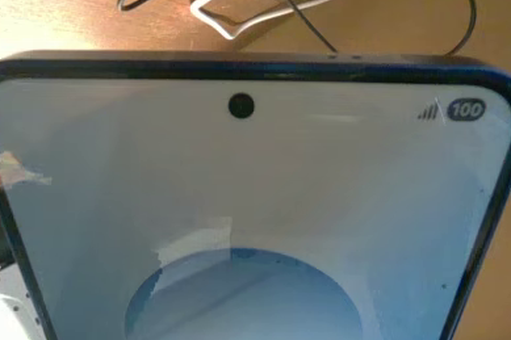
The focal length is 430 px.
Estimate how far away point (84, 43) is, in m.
0.447
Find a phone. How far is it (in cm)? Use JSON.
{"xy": [251, 198], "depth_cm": 6.4}
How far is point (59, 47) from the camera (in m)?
0.431
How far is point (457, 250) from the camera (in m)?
0.067
